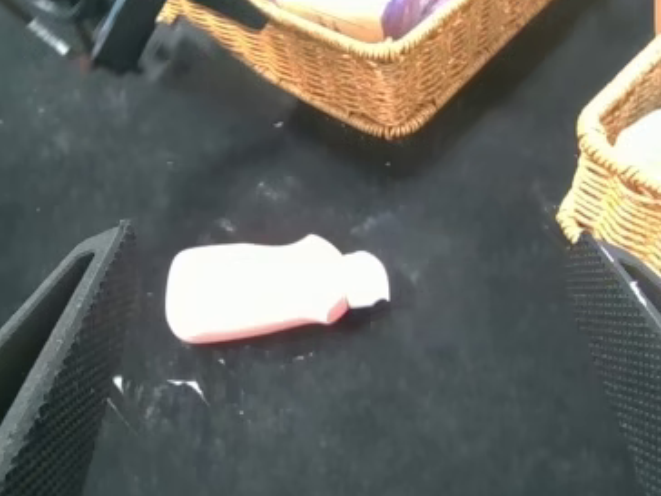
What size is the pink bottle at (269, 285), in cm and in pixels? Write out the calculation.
Physical size ≈ 11.7 cm
Edges: (165, 300), (383, 269)
Size in pixels = √((383 - 165)² + (300 - 269)²) = 220 px
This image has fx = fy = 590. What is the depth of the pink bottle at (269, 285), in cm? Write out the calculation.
Distance from the camera = focal length · physical size / size in pixels = 590 · 11.7 / 220 = 31.4 cm
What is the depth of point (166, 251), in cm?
36.8
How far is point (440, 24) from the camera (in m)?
0.33
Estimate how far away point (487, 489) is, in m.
0.26
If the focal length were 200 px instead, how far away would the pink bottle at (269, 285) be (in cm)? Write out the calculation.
Distance from the camera = focal length · physical size / size in pixels = 200 · 11.7 / 220 = 10.6 cm
